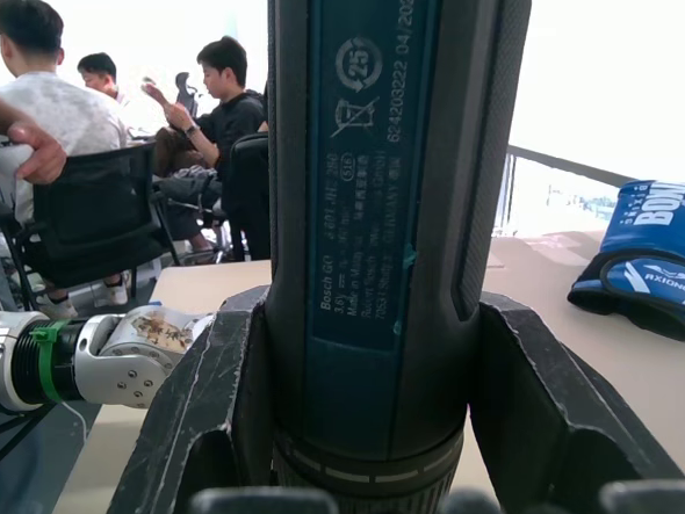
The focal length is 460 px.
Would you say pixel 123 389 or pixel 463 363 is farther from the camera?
pixel 123 389

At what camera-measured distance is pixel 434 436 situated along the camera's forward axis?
0.078m

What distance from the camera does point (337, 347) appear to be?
70 mm

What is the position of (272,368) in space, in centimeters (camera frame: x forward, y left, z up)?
(7.9, 1.2, -1.9)

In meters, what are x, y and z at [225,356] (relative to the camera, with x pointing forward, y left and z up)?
(0.066, 0.017, -0.014)

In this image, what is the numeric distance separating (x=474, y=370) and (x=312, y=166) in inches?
1.82

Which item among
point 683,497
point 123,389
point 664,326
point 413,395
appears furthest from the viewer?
point 664,326

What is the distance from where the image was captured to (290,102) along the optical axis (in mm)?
61

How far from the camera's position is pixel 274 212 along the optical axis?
0.226 feet

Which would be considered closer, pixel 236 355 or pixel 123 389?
pixel 236 355

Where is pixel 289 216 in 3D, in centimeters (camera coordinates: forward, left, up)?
(6.6, 0.7, 0.6)

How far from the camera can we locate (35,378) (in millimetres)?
308

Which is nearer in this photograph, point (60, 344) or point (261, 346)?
point (261, 346)

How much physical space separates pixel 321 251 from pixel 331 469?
3.9 cm

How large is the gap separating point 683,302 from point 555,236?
0.285 m

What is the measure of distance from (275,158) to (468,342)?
0.043 metres

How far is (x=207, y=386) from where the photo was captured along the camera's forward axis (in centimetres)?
6.2

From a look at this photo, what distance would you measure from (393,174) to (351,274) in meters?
0.015

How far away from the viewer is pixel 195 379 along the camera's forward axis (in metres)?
0.063

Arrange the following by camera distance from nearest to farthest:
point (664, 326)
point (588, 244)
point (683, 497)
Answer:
1. point (683, 497)
2. point (664, 326)
3. point (588, 244)

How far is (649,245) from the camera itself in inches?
21.41

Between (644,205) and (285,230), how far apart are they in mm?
664

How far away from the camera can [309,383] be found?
74mm
